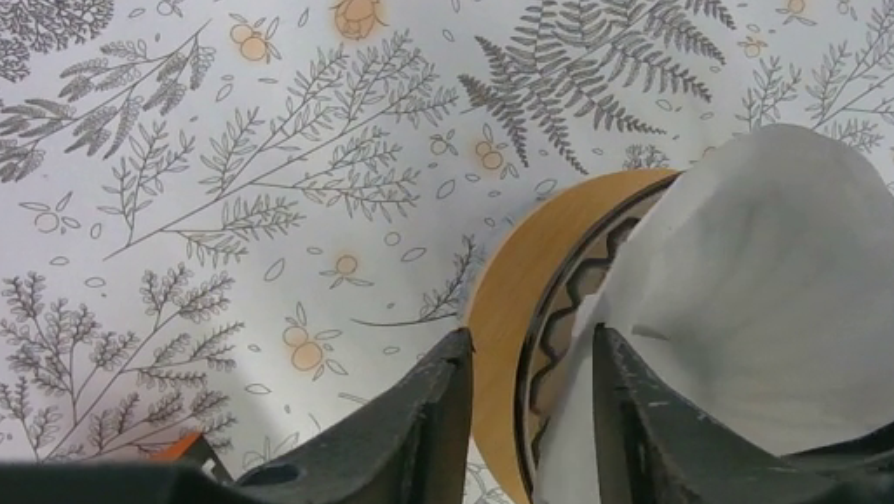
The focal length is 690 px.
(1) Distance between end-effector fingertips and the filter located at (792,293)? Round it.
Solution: 7 centimeters
